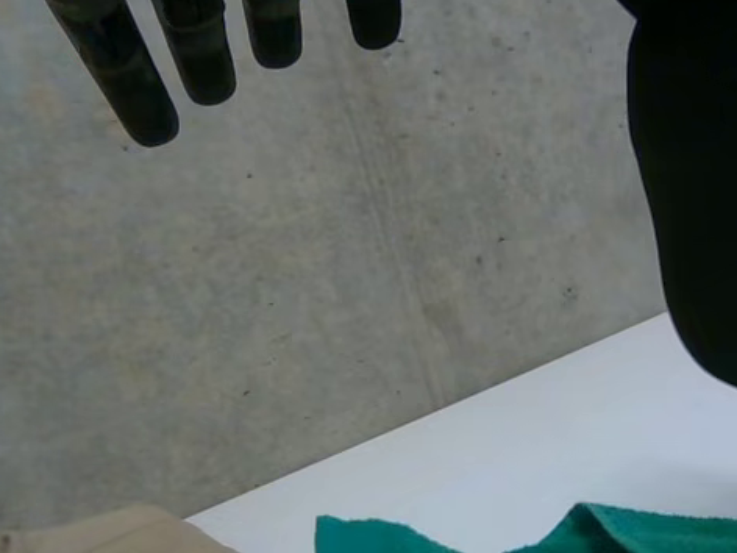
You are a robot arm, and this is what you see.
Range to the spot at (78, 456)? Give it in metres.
Maybe 0.604 metres.
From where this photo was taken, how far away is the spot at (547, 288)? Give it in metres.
0.773 metres or so.
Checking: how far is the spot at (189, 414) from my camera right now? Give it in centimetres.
I'd say 63.6 centimetres.
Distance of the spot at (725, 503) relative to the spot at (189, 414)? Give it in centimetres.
The distance is about 48.6 centimetres.
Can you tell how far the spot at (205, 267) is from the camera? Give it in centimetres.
About 64.2 centimetres from the camera.
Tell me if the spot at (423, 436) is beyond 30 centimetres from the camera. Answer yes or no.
yes
